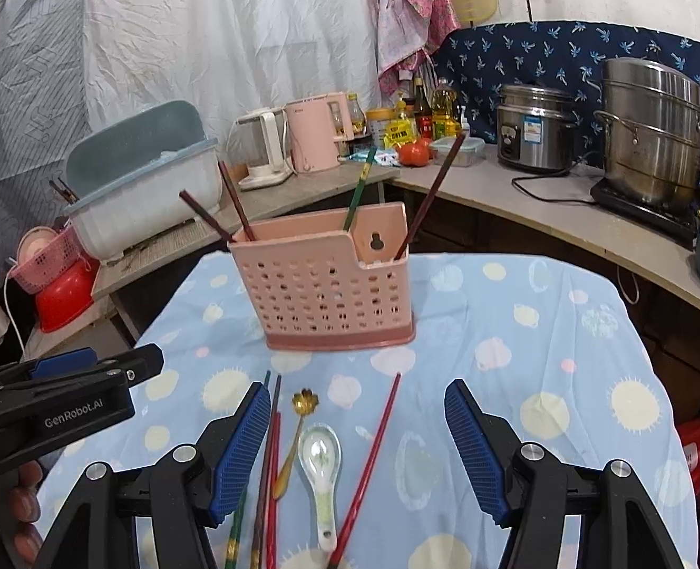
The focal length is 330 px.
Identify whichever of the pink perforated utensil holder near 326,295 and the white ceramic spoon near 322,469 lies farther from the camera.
the pink perforated utensil holder
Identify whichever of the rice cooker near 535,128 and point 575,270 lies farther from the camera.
the rice cooker near 535,128
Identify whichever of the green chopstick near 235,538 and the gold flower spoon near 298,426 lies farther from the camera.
the gold flower spoon
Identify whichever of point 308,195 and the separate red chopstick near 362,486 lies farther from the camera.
point 308,195
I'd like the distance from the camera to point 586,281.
38.1 centimetres
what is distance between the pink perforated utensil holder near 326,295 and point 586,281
36.7 centimetres
